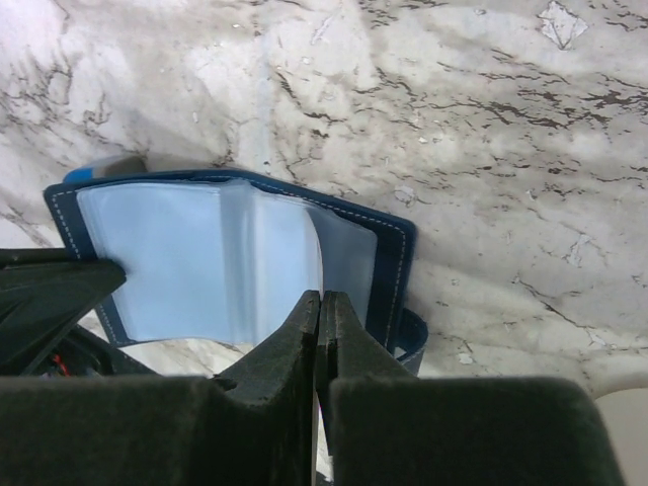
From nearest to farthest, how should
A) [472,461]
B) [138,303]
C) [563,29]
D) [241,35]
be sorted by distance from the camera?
[472,461]
[563,29]
[241,35]
[138,303]

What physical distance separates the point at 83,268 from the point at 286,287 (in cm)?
9.0

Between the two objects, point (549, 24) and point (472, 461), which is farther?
point (549, 24)

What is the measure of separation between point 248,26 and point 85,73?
0.108m

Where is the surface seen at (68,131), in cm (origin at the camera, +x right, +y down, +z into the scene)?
(-14.1, -6.2, 24.9)

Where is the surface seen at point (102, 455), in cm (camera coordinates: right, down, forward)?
(-1.5, 1.5, 3.1)

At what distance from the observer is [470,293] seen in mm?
161

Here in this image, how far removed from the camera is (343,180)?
16.7 centimetres

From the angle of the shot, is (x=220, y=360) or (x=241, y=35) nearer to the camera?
(x=241, y=35)

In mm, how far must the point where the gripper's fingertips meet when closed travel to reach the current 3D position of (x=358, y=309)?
37

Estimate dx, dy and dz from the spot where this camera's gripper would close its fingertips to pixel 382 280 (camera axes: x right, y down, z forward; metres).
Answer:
(0.023, -0.004, 0.024)

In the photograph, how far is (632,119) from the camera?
10.9 centimetres

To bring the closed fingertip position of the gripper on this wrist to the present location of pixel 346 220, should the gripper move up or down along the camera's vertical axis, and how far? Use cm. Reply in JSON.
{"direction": "up", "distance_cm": 2.8}

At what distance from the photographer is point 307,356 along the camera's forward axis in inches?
3.57

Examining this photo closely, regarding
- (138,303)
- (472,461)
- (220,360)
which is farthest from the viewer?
(220,360)

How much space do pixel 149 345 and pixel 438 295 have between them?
24.3 cm

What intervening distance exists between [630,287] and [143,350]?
32.0cm

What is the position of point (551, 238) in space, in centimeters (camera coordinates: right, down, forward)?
(7.2, -0.1, 13.5)

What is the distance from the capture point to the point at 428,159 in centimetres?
14.4

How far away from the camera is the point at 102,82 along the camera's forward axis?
0.214 meters

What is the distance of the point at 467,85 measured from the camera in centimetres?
12.7

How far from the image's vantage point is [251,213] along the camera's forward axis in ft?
0.629

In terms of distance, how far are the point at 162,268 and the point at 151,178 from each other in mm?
44

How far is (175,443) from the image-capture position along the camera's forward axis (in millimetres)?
31

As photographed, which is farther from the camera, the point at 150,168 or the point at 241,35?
the point at 150,168

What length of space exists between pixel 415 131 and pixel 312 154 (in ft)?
0.142

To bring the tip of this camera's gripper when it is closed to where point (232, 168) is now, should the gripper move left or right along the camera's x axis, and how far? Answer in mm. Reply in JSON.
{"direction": "left", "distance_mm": 41}
